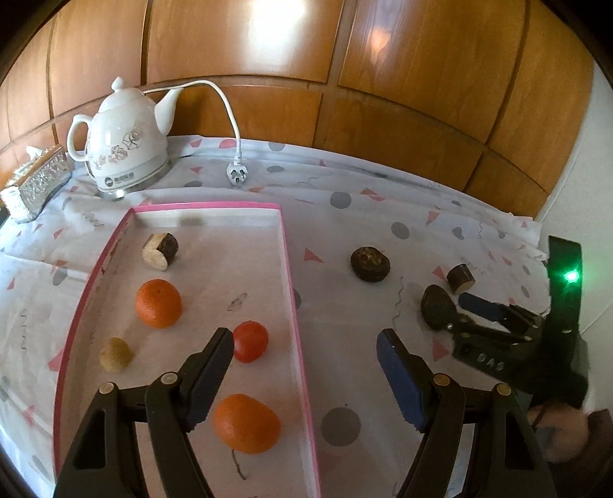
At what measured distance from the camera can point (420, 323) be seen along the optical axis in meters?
0.220

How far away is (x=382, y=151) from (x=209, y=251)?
39.0 cm

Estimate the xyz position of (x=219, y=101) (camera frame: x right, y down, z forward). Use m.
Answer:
(-0.160, -0.311, 0.343)

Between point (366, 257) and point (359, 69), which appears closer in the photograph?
point (366, 257)

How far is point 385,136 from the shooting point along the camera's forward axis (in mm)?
398

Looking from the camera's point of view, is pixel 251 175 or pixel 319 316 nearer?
pixel 319 316

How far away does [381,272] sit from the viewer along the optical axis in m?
0.238

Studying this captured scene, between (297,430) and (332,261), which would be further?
(332,261)

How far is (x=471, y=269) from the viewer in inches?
12.07

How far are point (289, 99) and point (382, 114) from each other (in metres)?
0.179

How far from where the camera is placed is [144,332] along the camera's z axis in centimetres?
15.7

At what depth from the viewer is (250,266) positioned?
0.225 metres

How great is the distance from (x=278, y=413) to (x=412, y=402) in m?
0.106

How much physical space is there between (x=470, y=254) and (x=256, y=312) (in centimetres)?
36.0

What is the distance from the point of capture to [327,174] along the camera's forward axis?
0.387 meters

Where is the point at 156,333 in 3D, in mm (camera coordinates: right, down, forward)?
(-121, 55, 160)

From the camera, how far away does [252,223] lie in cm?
26.0

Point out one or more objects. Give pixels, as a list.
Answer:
- glossy wooden wall panels [245,46]
- green LED [571,276]
